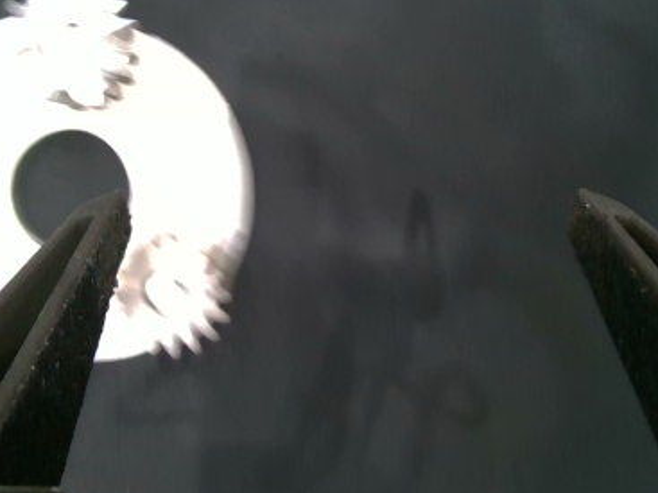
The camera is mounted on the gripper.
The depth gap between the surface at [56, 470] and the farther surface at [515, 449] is 7.2 inches.
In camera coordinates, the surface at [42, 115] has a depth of 8.7 inches.
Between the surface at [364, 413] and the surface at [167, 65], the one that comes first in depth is the surface at [167, 65].
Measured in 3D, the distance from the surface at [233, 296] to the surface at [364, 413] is 3.1 inches.
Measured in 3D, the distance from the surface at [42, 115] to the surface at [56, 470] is 6.8 inches.
